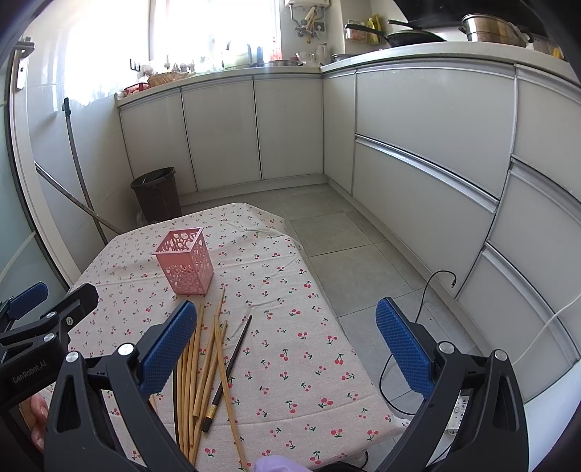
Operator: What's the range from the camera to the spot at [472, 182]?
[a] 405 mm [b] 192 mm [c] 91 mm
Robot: [a]
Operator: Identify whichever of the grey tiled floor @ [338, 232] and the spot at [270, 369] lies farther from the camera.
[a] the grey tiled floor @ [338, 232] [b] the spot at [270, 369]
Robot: [a]
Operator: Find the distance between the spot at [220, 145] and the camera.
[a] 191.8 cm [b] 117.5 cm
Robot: [b]
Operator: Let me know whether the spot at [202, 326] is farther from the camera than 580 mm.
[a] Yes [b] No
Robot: [b]
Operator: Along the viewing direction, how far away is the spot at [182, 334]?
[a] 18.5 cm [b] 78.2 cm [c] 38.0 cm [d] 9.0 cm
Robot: [d]
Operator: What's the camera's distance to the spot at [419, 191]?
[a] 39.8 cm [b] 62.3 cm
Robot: [b]
